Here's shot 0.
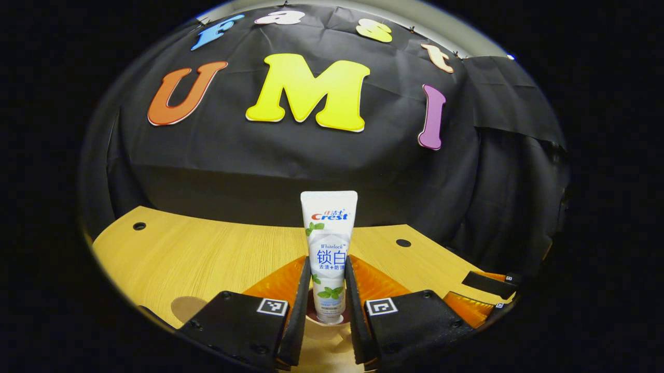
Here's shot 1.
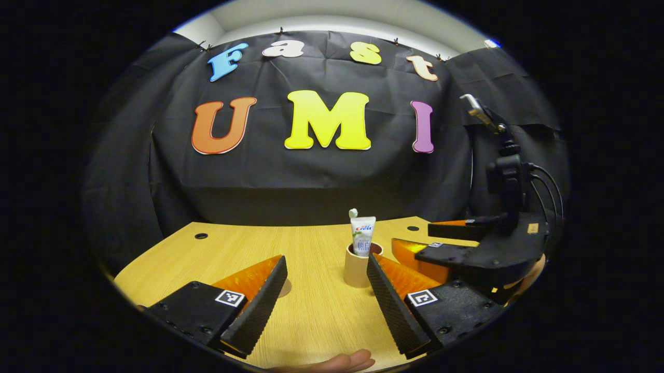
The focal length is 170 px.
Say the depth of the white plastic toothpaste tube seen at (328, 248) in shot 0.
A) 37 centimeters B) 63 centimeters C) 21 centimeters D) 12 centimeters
D)
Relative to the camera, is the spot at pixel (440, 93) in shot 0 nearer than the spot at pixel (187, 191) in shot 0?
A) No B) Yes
A)
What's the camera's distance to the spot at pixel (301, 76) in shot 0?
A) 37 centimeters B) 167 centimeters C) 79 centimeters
A)
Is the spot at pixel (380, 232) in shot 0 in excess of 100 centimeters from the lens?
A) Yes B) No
B)
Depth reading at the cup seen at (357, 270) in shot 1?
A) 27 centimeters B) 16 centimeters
A)
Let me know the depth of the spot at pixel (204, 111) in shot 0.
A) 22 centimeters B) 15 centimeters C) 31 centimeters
C)
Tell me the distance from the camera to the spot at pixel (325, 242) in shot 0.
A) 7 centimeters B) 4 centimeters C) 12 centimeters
C)
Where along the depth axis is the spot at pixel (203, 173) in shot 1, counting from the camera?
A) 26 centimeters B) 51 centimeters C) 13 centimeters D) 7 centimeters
B)
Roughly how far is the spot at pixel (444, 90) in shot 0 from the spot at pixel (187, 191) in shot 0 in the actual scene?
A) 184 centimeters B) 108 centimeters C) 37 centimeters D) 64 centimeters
B)
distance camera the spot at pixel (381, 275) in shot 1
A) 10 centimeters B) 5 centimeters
A)
